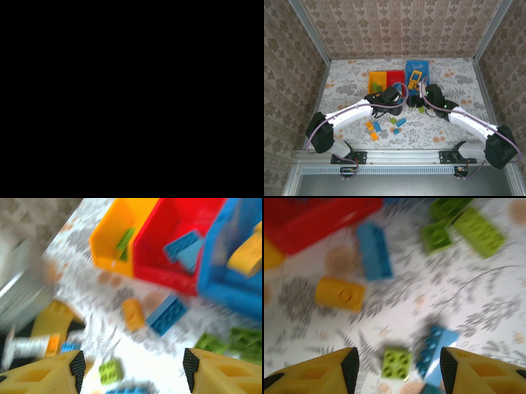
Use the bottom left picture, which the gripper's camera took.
Question: For alignment with the blue brick seen at (182, 244), would you move the gripper left or right?
Answer: right

Question: How far forward of the tool tip is the green brick seen at (124, 239), along the tool axis?
Answer: approx. 13.5 inches

Question: how far is the red bin seen at (172, 222) in front of gripper along the direction its pointing
Answer: approx. 11.5 inches

